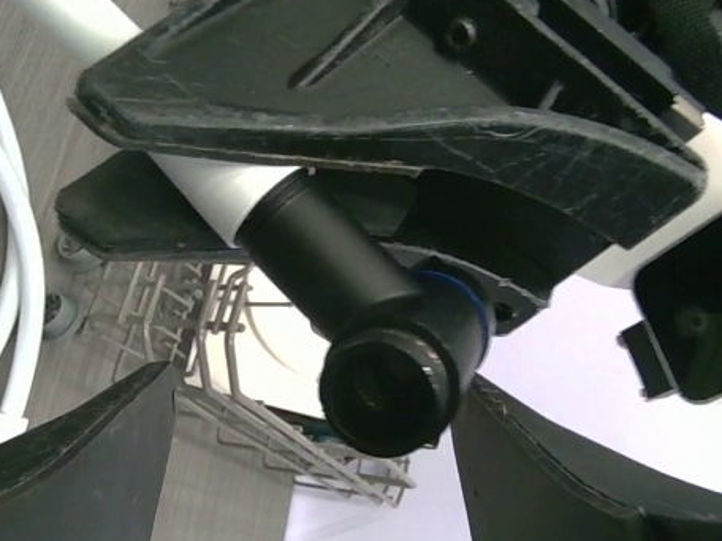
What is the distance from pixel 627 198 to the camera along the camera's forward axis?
13.5 cm

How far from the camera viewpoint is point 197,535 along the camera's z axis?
0.561m

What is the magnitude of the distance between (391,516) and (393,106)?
2.312 feet

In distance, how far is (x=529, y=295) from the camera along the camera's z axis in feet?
0.543

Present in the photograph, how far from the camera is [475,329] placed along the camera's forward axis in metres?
0.111

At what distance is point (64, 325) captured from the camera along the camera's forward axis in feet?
1.258

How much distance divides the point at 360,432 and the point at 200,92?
0.061 metres

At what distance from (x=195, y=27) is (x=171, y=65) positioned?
1.1cm

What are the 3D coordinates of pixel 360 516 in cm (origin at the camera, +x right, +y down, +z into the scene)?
(-0.1, 30.5, 75.3)

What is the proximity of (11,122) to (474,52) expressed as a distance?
1.152 feet

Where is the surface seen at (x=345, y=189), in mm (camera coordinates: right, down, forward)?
(-4, -19, 147)

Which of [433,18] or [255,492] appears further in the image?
[255,492]

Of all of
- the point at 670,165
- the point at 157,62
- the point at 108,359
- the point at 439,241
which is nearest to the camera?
the point at 157,62

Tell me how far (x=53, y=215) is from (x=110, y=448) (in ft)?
1.179

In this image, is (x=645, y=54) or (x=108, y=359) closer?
(x=645, y=54)

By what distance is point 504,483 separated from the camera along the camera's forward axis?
0.104m

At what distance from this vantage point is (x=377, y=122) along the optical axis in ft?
0.371

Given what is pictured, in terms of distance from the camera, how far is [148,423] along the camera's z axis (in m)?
0.125

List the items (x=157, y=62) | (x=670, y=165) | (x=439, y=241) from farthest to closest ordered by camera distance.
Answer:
(x=439, y=241) > (x=670, y=165) > (x=157, y=62)

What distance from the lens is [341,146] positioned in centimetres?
11.1

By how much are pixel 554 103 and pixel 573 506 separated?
0.300 ft

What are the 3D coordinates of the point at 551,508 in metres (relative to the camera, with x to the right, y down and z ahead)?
(0.026, 0.032, 0.083)
